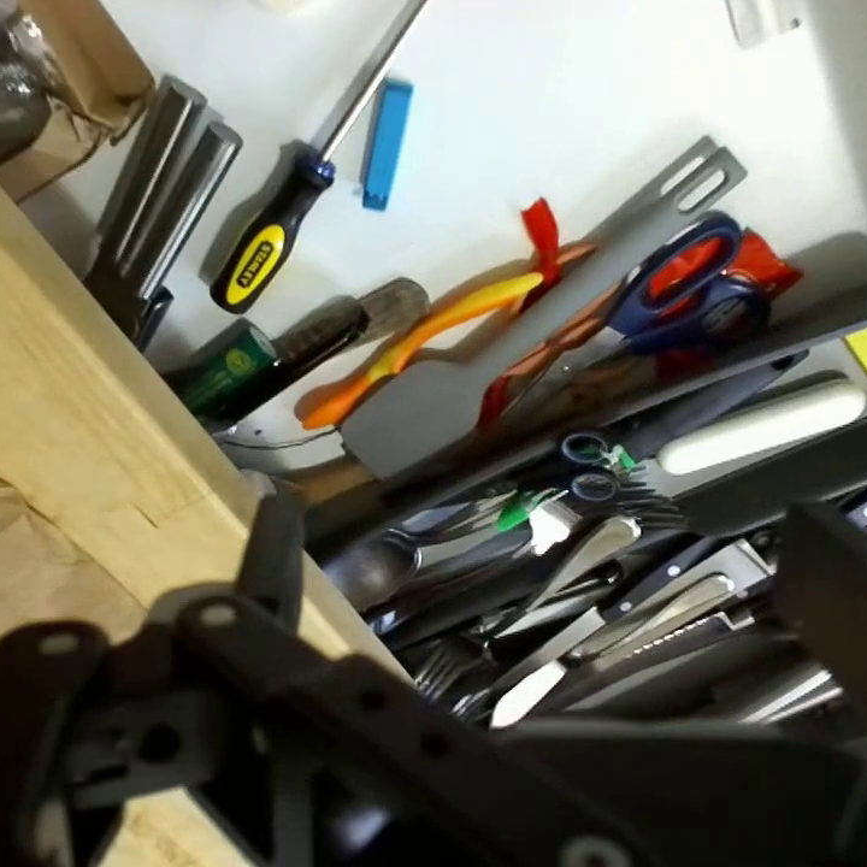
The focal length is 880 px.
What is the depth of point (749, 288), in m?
0.459
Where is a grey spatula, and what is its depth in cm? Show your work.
Position in the image: (418, 413)
Opposite edges: (360, 459), (743, 169)
Size in pixels = sqrt((743 - 360)^2 + (459 - 169)^2) = 480 px
True size ≈ 25.2 cm
Depth = focal length * true size / size in pixels = 880 * 25.2 / 480 = 46.2 cm
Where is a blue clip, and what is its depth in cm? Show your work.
Position in the image: (387, 140)
Opposite edges: (372, 208), (398, 81)
Size in pixels = sqrt((398 - 372)^2 + (208 - 81)^2) = 130 px
True size ≈ 6.1 cm
Depth = focal length * true size / size in pixels = 880 * 6.1 / 130 = 41.3 cm
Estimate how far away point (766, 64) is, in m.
0.406
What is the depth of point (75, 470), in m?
0.330
